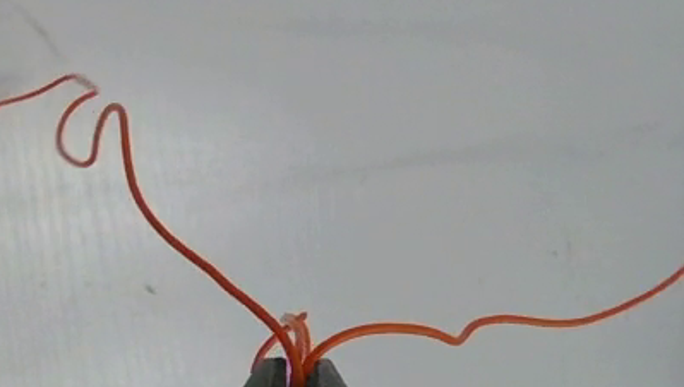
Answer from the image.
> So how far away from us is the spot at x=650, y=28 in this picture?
Approx. 22.5 inches
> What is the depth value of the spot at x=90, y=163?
Approx. 12.5 inches
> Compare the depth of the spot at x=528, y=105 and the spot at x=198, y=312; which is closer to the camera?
The spot at x=198, y=312
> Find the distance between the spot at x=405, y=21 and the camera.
Approx. 16.7 inches
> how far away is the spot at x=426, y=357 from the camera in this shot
Approx. 17.8 inches
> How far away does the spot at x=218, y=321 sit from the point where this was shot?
Approx. 14.2 inches
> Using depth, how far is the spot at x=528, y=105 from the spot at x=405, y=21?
Approx. 4.6 inches
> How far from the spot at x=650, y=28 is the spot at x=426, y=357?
Approx. 12.0 inches
